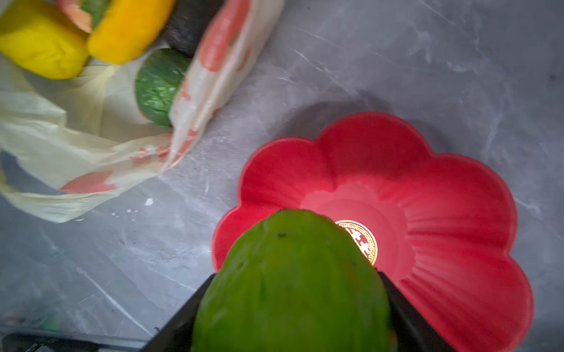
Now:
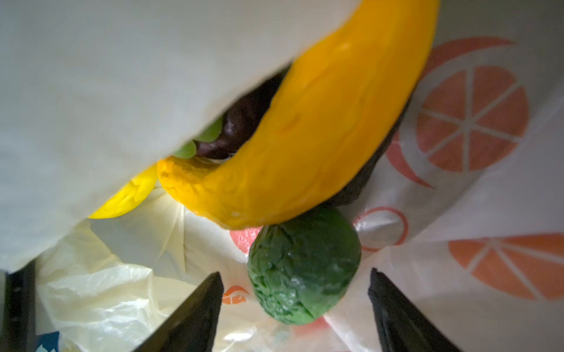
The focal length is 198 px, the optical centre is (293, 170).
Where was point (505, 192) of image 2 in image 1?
[270, 61]
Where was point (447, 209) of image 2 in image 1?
[248, 72]
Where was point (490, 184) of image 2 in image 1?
[264, 57]
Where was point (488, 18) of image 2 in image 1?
out of view
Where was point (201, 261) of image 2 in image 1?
[111, 131]
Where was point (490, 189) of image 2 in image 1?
[264, 60]
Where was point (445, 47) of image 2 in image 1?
out of view
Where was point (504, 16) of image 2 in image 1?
out of view
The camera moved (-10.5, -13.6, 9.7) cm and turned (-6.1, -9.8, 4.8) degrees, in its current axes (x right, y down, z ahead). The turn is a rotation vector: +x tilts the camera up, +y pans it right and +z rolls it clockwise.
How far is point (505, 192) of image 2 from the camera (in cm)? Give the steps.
Match in image 1: (270, 61)
Lens distortion: small, but non-square pixels can throw off triangulation
Depth by eye ≈ 9.7 cm
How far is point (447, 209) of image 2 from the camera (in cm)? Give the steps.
Match in image 1: (248, 72)
Lens distortion: small, but non-square pixels can throw off triangulation
Depth by eye ≈ 10.7 cm
